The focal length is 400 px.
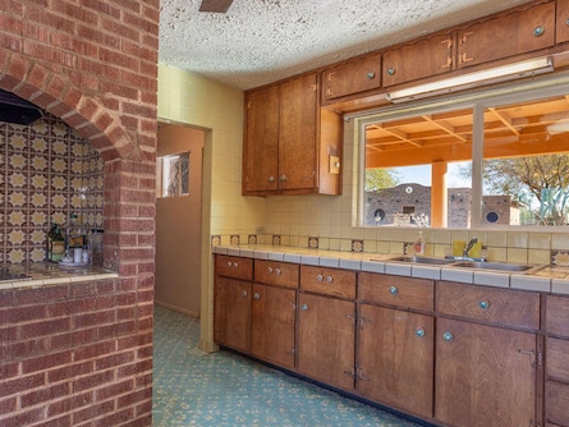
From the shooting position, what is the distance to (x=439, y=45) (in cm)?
247

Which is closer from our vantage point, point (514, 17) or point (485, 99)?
point (514, 17)

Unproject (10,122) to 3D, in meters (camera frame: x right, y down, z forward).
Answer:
(-1.51, -0.50, 2.18)

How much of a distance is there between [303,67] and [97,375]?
2574 mm

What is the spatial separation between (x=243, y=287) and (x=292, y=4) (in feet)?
6.73

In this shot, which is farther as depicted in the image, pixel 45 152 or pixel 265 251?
pixel 265 251

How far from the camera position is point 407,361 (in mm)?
2292

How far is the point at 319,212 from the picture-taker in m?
3.52

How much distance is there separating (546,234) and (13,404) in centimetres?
288

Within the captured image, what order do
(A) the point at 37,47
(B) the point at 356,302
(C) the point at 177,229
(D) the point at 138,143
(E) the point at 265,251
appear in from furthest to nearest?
(C) the point at 177,229, (E) the point at 265,251, (B) the point at 356,302, (D) the point at 138,143, (A) the point at 37,47

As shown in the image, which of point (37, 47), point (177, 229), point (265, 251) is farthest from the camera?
point (177, 229)

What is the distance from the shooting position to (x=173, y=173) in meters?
5.07

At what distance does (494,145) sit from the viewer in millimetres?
2706

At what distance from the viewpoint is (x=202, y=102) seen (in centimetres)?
343

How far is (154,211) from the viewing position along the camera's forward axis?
2.14m

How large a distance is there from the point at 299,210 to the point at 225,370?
1502mm

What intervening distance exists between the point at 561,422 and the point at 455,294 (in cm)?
69

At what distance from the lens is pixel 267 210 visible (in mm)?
3941

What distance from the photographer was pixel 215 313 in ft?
11.4

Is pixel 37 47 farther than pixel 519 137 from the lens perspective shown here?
No

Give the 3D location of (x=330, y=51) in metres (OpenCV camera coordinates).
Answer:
(0.33, -1.16, 2.91)

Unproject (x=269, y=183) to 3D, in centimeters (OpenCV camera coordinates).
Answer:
(-14, -26, 348)

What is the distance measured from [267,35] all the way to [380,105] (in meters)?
1.00
